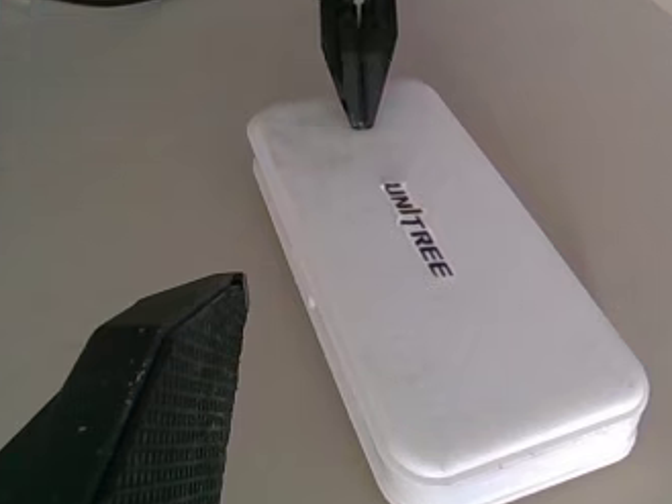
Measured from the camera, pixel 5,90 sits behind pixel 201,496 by 33.9 cm.
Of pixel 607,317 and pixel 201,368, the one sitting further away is pixel 607,317.
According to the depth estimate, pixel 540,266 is 28.1 cm from the camera.
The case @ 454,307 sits 26.9 cm from the camera.
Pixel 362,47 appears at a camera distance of 33.0 cm.
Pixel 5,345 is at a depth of 30.0 cm.
